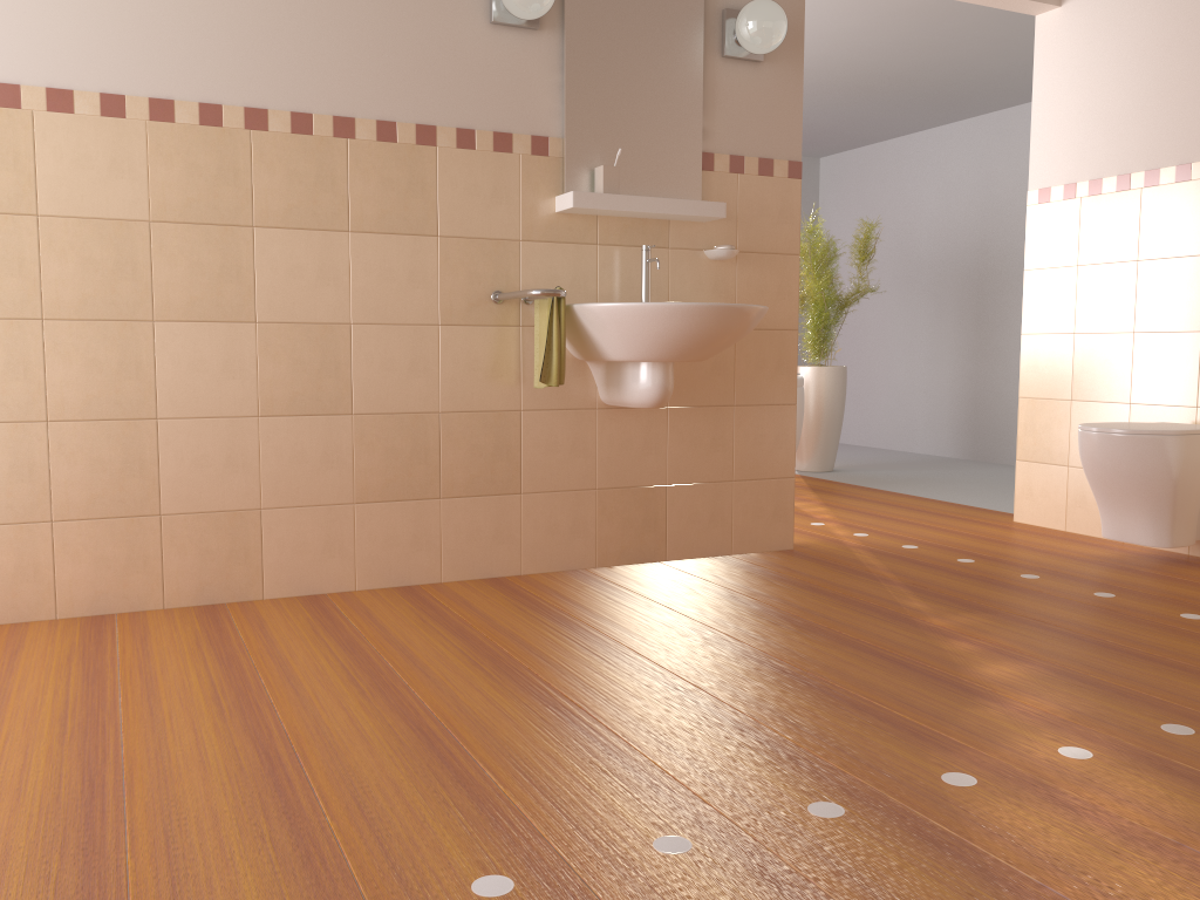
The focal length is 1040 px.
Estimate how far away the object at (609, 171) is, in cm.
329.1
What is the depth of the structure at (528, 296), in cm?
311.9
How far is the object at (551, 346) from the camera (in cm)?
315.2
